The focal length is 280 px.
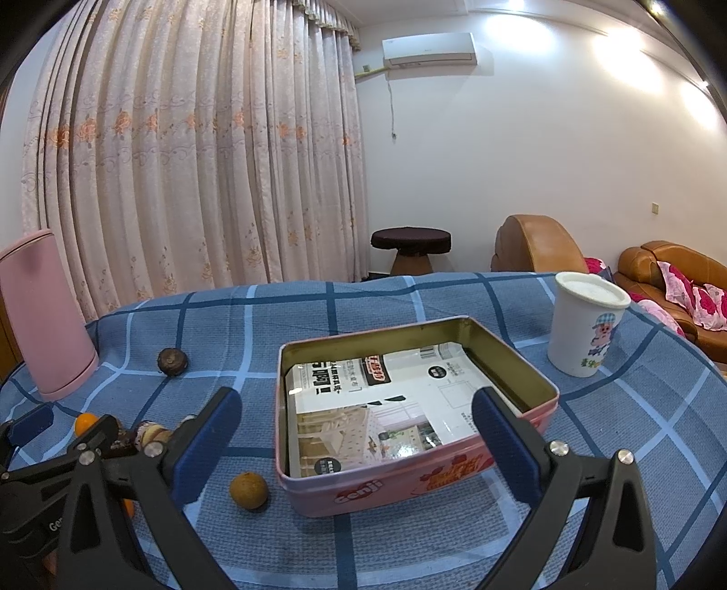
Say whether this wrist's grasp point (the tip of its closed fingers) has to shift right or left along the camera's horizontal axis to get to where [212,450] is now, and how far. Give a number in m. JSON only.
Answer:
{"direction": "left", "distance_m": 0.048}

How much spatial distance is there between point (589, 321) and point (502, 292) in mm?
141

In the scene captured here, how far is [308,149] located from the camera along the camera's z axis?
1.650 m

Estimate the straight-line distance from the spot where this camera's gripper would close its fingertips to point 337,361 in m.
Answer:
0.148

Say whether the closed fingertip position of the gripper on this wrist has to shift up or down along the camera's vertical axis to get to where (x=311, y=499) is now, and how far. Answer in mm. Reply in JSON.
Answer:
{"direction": "down", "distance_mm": 70}

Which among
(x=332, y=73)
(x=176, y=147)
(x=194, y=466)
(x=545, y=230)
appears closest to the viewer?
(x=194, y=466)

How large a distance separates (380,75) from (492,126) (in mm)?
1106

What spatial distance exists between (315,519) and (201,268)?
4.009 ft

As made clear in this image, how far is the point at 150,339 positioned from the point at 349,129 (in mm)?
2289

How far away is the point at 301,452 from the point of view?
0.620 feet

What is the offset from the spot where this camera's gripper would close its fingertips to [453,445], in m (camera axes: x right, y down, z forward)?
(0.055, 0.040, 0.009)

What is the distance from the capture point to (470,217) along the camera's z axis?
2.183 metres

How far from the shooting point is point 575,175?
1.568m

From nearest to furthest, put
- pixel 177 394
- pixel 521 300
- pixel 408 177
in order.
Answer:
pixel 177 394
pixel 521 300
pixel 408 177

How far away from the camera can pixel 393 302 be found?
0.336 metres

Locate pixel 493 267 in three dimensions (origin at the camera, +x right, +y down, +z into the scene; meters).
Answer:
(1.056, -0.333, 1.919)

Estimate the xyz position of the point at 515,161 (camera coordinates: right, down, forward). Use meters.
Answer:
(1.328, -1.242, 1.787)

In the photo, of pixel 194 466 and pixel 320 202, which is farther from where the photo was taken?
pixel 320 202

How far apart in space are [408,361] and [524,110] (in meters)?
2.506

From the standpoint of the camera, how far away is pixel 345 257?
228.5 cm

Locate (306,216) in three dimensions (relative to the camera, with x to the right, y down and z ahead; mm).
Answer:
(-331, -639, 1790)

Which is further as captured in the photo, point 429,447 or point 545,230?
point 545,230

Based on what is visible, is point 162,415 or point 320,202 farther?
point 320,202

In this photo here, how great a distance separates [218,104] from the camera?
0.956m

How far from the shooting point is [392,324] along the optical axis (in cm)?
32.2

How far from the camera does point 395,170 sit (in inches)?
89.17

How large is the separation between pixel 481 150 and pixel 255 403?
2.462m
